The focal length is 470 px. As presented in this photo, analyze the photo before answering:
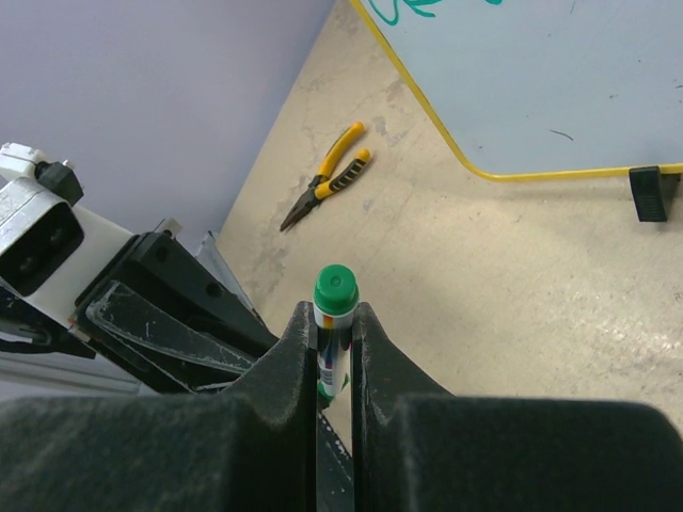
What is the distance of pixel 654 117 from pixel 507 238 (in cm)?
12.1

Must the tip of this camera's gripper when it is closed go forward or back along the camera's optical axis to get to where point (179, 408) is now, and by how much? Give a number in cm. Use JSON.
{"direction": "back", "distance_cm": 11.3}

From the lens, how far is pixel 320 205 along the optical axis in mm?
533

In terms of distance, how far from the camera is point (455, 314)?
33.2 cm

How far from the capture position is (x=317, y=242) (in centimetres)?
51.1

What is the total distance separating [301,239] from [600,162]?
1.127 ft

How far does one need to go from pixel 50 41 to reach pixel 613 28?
0.653 meters

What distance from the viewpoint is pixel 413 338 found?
1.167 ft

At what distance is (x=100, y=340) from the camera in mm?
229

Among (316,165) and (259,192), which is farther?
(259,192)

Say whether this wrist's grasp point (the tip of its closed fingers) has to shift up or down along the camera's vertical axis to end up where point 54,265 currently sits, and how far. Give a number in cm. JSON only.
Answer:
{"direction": "up", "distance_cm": 2.4}

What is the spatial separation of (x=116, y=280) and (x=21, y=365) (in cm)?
60.1

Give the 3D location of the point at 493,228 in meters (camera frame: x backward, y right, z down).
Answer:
(-0.331, 0.109, -0.019)

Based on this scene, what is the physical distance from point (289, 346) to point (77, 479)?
79 millimetres

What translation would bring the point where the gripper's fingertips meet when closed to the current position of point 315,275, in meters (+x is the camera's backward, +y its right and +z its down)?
(-0.344, -0.026, -0.007)

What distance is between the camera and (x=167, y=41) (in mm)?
646

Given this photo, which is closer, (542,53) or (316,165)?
(542,53)

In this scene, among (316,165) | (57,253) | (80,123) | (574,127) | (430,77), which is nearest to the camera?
(57,253)

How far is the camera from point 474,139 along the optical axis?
11.80 inches

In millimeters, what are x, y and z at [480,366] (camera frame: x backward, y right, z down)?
(-303, 91, 73)

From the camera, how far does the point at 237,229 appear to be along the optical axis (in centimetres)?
70.5

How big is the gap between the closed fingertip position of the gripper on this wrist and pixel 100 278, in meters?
0.153

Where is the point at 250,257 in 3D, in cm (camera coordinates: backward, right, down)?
(-63.4, -12.5, 0.2)

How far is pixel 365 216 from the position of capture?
457 millimetres

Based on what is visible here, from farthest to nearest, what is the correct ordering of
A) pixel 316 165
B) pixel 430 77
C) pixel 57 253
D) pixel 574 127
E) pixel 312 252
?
pixel 316 165 > pixel 312 252 > pixel 430 77 > pixel 574 127 > pixel 57 253

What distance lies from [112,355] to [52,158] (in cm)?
51.7

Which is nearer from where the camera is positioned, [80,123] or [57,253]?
[57,253]
